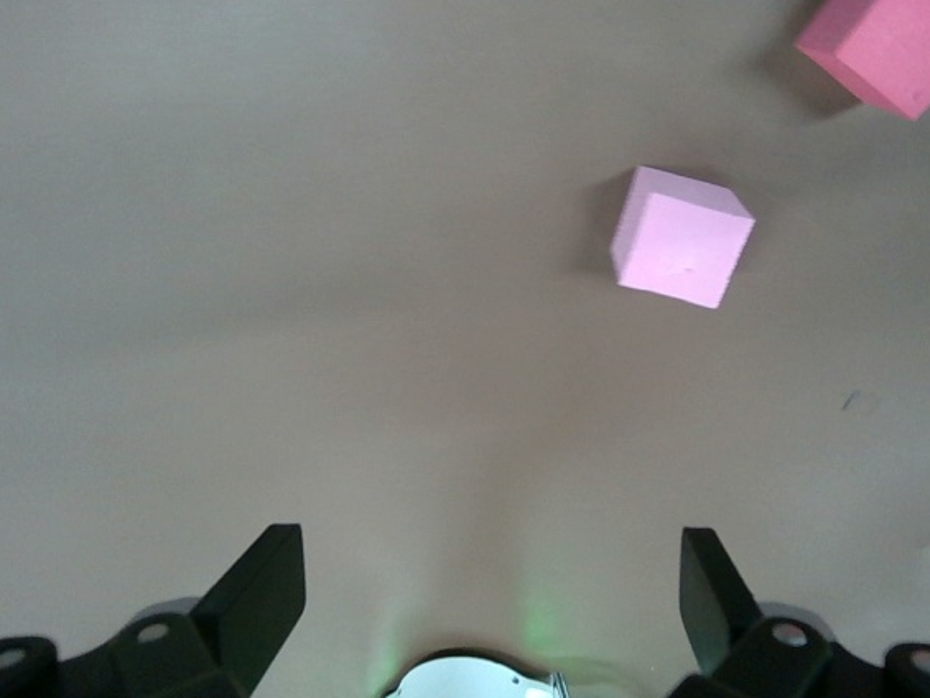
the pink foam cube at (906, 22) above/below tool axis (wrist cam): up 19.8 cm
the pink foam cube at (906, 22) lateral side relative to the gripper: right
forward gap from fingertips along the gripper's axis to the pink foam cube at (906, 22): 16.9 cm
